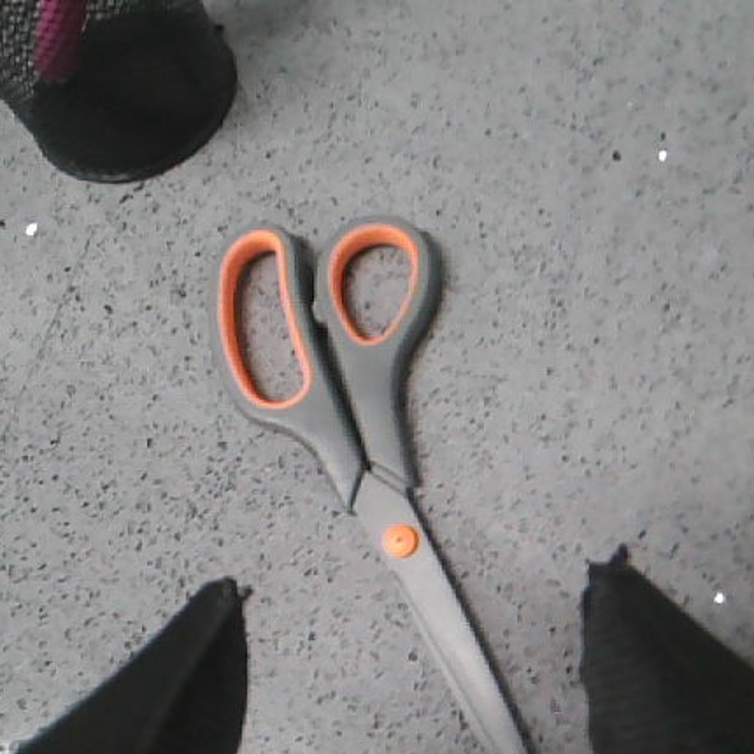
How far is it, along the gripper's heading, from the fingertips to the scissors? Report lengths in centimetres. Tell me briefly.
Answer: The scissors: 15.3 cm.
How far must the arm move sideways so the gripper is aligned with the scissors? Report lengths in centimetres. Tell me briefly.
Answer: 2.2 cm to the left, approximately.
